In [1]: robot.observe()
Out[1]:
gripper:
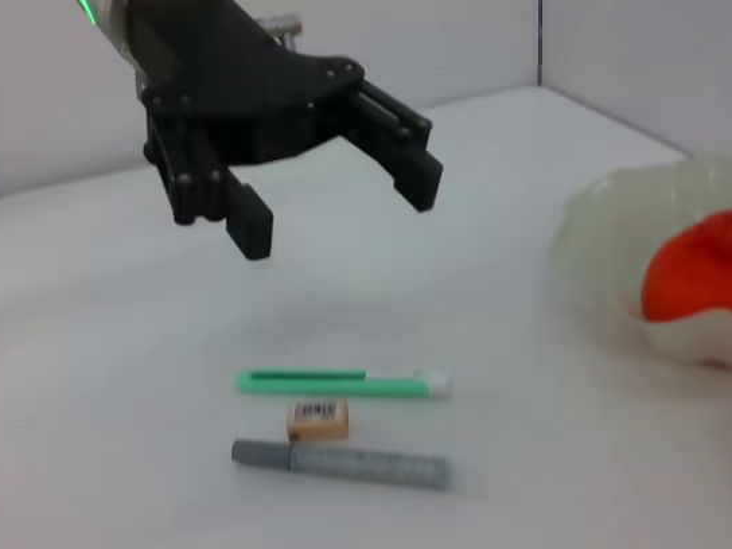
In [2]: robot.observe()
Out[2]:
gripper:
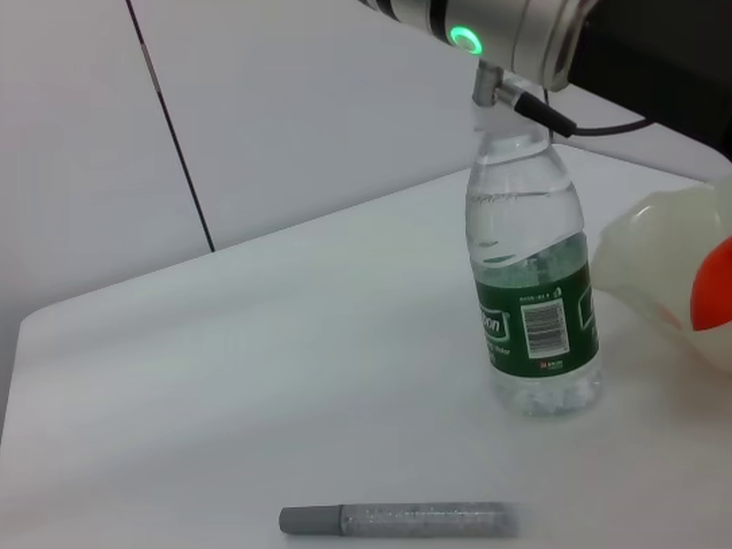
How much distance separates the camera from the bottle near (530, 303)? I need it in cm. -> 40.9
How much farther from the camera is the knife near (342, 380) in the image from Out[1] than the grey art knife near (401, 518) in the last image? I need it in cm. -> 9.4
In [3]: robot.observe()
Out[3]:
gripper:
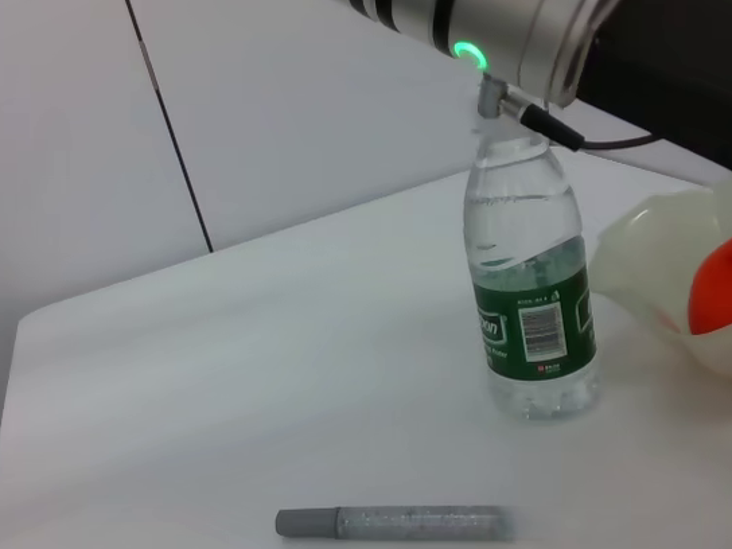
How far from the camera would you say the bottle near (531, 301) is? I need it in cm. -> 40.7
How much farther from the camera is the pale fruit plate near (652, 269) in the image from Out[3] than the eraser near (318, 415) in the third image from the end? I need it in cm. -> 8.2
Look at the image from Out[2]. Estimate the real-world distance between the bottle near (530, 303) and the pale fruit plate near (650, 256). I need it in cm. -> 15.2
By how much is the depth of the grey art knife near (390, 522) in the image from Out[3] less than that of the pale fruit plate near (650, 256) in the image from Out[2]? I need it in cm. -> 14.1
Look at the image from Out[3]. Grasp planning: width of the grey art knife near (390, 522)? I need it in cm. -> 1.5
